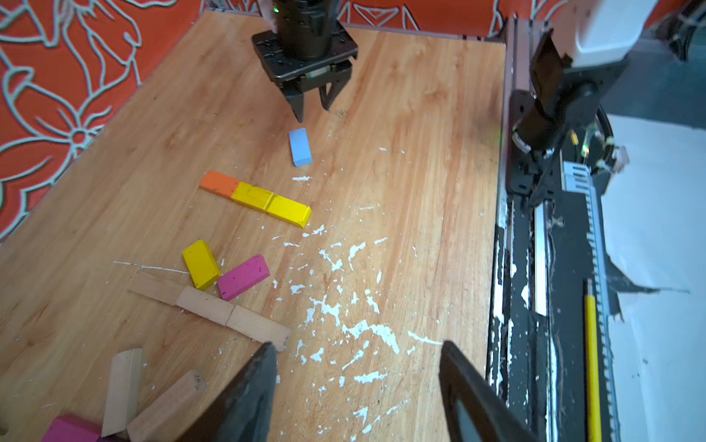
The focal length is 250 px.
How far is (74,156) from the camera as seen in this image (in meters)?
0.443

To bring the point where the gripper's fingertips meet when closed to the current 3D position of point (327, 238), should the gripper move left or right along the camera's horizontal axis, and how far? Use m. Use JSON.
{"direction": "left", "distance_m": 0.042}

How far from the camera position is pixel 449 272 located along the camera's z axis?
322 mm

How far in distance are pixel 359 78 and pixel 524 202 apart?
35.7 centimetres

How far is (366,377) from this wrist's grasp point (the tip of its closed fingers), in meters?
0.222

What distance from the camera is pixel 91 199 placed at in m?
0.404

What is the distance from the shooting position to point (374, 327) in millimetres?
300

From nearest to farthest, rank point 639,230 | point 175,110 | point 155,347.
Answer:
point 155,347
point 639,230
point 175,110

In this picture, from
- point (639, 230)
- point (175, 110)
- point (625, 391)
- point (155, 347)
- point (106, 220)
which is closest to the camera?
point (625, 391)

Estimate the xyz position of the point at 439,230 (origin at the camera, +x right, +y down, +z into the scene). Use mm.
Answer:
(115, 21, 346)

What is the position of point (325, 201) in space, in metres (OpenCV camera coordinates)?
(-0.049, -0.017, 0.375)

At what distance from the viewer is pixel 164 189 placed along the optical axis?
1.320 ft

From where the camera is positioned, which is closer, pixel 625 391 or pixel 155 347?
pixel 625 391

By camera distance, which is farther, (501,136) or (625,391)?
(501,136)

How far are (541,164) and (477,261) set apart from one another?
0.574 ft

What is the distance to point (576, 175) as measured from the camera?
0.367 meters

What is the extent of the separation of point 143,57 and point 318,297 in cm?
60.0

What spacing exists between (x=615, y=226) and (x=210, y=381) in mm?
546

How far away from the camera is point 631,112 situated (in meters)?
0.403

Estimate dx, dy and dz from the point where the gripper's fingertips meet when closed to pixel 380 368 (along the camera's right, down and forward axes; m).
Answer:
(0.026, 0.115, 0.187)

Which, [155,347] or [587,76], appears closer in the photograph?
[587,76]

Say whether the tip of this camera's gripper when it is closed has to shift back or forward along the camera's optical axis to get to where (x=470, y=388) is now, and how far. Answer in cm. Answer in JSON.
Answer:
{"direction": "back", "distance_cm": 2.6}

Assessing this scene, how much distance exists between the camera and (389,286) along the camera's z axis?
1.047 feet

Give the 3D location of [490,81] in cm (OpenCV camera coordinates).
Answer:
(24.7, -22.8, 45.8)

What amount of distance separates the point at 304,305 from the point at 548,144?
39.3 centimetres

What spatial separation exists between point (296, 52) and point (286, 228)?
209mm

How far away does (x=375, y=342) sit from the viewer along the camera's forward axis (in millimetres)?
293
